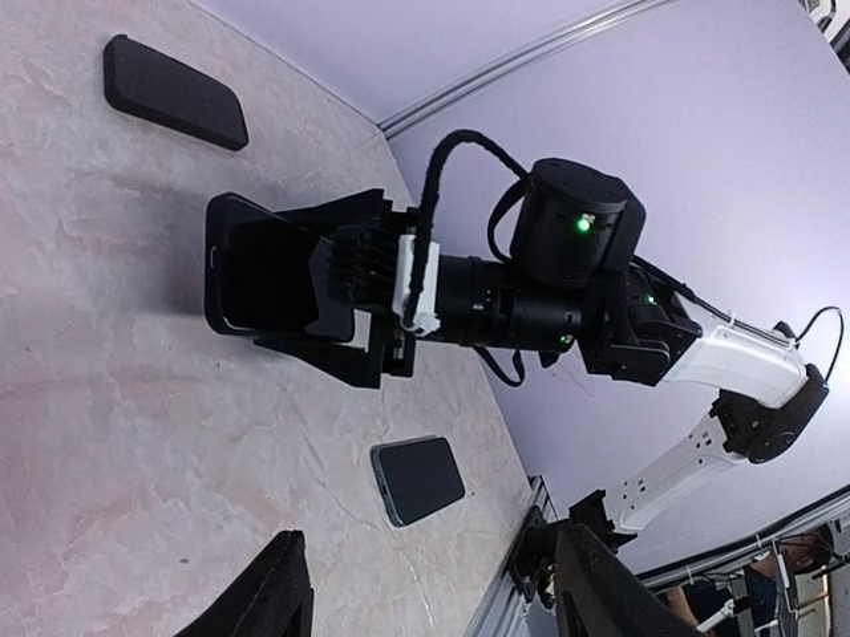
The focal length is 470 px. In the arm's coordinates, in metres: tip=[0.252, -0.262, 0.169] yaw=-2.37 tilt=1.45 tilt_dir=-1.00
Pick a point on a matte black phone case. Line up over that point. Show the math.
Matte black phone case: pixel (152, 86)
Where the gripper would land: (110, 591)
Offset right in the picture ~ -0.157 m, ignoring height (the point only appears right of the landing spot because of the viewpoint)
Offset up in the picture ~ 0.291 m
Picture right, in the arm's axes = (cos(yaw), sin(yaw)) = (cos(-2.37), sin(-2.37)) = (-0.717, -0.697)
Picture up, in the arm's axes = (-sin(yaw), cos(yaw)) = (0.697, -0.717)
Move = offset right * picture right + offset up * picture up = -0.157 * (-0.717, -0.697) + 0.291 * (0.697, -0.717) = (0.315, -0.099) m
New position = tip + move = (0.252, -0.262) + (0.315, -0.099) = (0.567, -0.361) m
Length of the move = sqrt(0.315**2 + (-0.099)**2) = 0.330 m
Lined up to begin with (within 0.02 m)? 0.330 >= 0.02, so no
